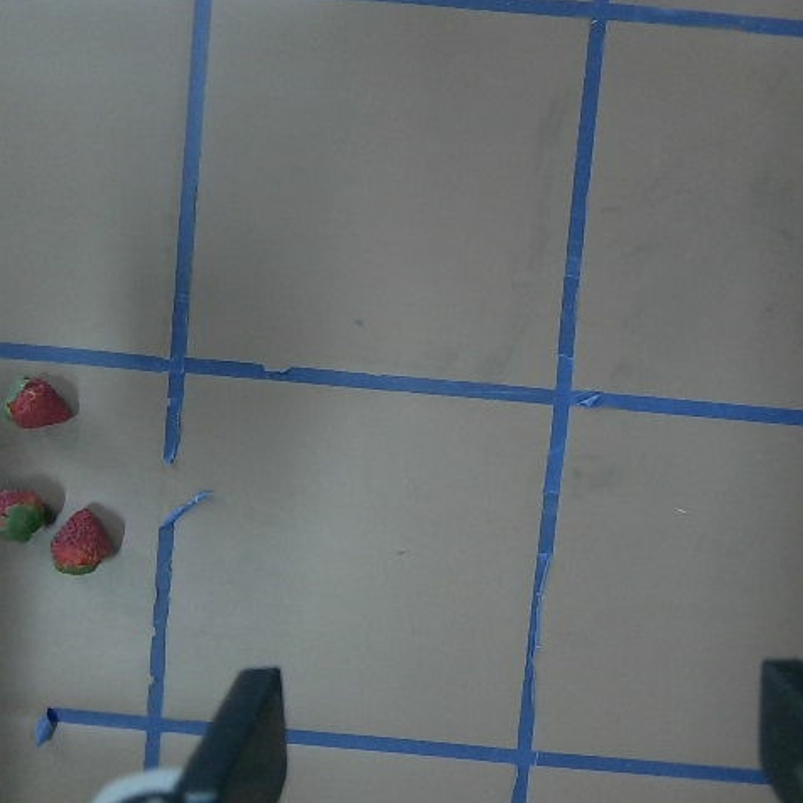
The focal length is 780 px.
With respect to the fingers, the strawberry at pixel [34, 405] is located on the left.
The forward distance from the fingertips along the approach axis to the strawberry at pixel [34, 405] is 0.309 m.
